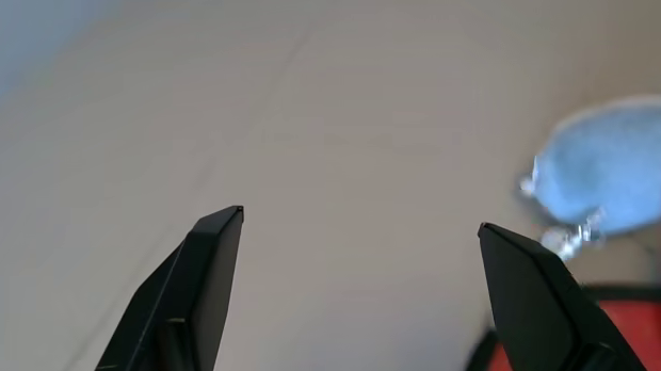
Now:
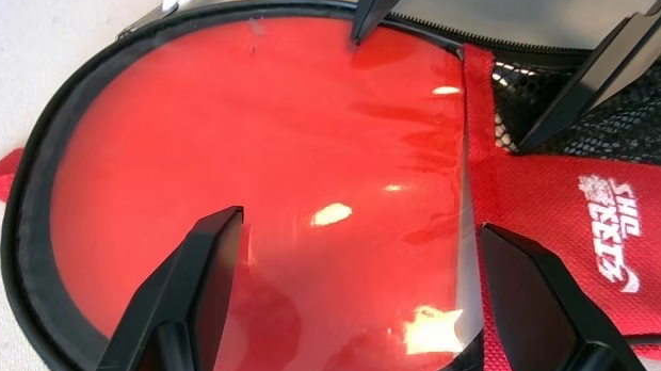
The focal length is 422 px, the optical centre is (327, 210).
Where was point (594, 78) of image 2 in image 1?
out of view
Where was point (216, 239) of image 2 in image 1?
on the gripper
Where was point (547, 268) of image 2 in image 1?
on the gripper
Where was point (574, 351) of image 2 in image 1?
on the gripper
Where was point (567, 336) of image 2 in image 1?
on the gripper
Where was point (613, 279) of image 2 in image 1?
out of view
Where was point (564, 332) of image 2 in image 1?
on the gripper
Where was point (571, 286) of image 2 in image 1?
on the gripper
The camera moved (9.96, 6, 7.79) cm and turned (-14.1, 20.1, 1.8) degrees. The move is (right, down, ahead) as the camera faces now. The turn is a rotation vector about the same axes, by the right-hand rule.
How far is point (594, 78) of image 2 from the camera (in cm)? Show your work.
In image 1: out of view, so can't triangulate
Depth by eye ≈ 14.2 cm
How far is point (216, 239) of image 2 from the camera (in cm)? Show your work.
In image 1: it moves with the camera, so can't triangulate
Depth by eye ≈ 10.2 cm
